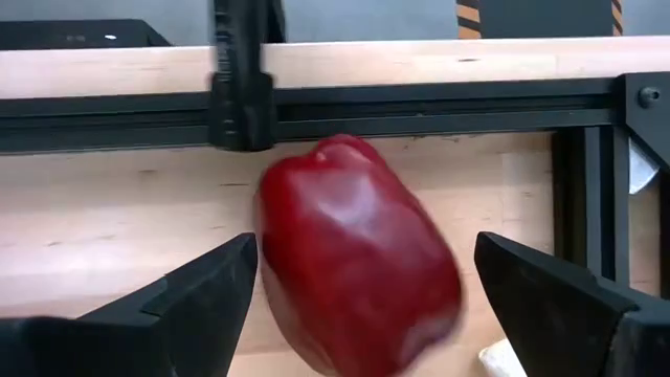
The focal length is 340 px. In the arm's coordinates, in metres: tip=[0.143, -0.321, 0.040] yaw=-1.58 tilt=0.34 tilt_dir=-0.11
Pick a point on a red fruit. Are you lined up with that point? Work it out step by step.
Red fruit: pixel (356, 266)
Going straight down, the gripper lands at: (374, 247)
Error right in the image ≈ -0.006 m
Error up in the image ≈ -0.003 m
Image right, in the arm's axes = (cos(yaw), sin(yaw)) = (cos(-1.58), sin(-1.58)) = (-0.009, -1.000)
Image up, in the arm's axes = (-sin(yaw), cos(yaw)) = (1.000, -0.009)
Move = error right · image right + error up · image up = -0.006 · (-0.009, -1.000) + (-0.003) · (1.000, -0.009) = (-0.003, 0.006) m
Target = tip + move = (0.143, -0.321) + (-0.003, 0.006) = (0.140, -0.315) m
Distance to move = √((-0.003)² + 0.006²) = 0.007 m
Lined up (within 0.02 m)? 0.007 < 0.02, so yes
